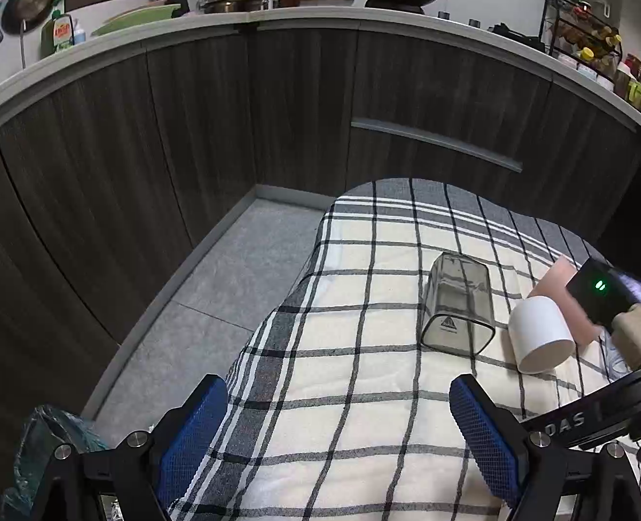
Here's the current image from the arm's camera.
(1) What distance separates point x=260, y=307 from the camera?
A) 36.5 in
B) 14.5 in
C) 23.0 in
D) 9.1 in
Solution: A) 36.5 in
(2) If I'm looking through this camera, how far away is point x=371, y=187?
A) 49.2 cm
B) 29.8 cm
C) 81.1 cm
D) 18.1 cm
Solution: A) 49.2 cm
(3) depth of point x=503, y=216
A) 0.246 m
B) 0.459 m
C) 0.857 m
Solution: B) 0.459 m
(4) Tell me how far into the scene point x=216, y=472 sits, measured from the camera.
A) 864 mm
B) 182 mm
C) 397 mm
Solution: B) 182 mm
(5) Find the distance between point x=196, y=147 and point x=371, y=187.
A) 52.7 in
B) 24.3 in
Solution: B) 24.3 in
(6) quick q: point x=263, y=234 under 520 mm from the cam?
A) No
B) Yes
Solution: A) No
